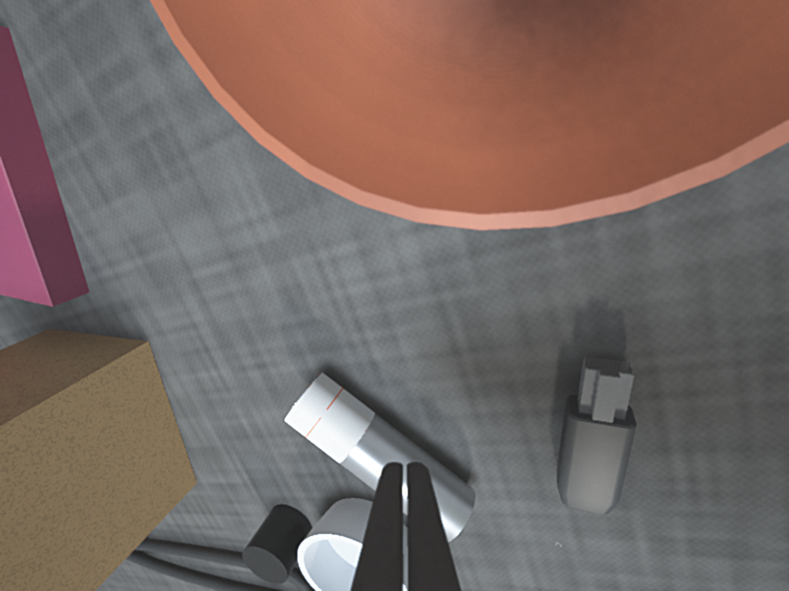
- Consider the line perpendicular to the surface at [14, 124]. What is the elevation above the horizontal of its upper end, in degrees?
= 0
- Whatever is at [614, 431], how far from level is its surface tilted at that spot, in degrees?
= 2
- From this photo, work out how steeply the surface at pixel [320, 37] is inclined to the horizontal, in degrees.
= 36
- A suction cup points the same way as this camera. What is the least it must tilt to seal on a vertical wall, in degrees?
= 60
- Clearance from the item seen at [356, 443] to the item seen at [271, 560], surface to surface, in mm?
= 64
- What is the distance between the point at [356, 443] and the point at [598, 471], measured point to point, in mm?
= 74
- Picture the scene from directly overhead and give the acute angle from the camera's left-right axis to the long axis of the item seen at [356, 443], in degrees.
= 33
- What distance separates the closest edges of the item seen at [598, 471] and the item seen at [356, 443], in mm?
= 28
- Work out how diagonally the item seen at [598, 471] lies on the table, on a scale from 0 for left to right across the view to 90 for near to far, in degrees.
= 87
